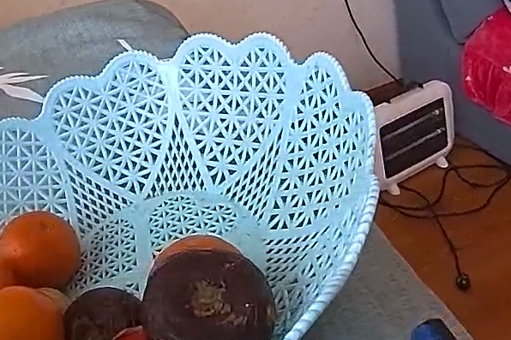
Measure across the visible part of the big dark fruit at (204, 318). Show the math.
Real span: about 3.9 cm
Edges: (142, 318), (275, 318)
Span in pixels = 275 - 142 = 133 px
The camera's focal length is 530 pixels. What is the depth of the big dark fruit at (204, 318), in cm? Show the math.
Depth = focal length * real span / span in pixels = 530 * 3.9 / 133 = 15.5 cm
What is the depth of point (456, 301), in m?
1.003
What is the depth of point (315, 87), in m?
0.213
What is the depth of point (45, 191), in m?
0.279
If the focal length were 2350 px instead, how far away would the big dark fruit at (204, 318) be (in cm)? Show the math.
Depth = focal length * real span / span in pixels = 2350 * 3.9 / 133 = 68.9 cm
